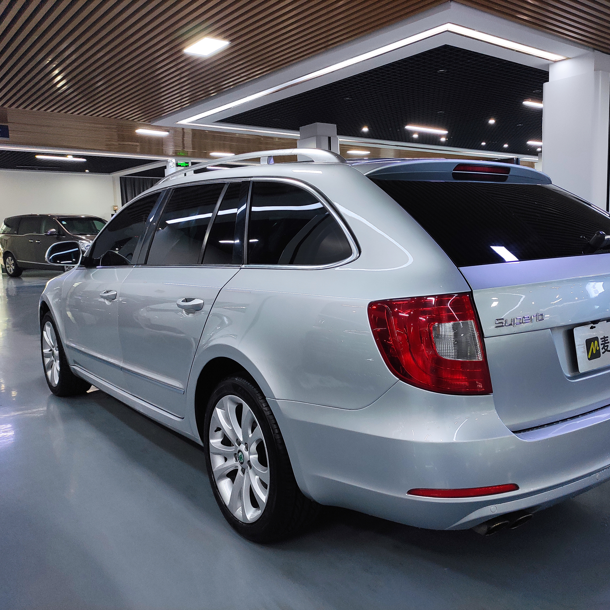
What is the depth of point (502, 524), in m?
1.704
